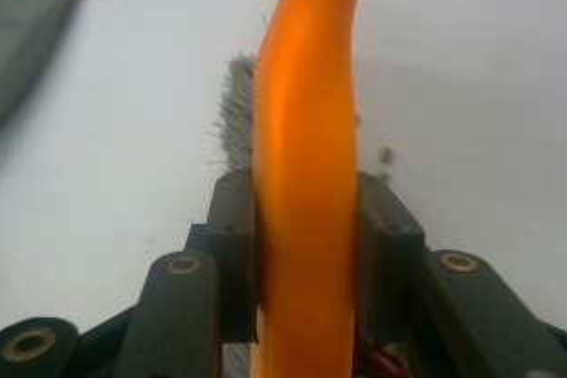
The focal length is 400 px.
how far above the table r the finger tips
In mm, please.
39 mm.

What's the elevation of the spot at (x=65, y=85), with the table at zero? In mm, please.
0 mm.

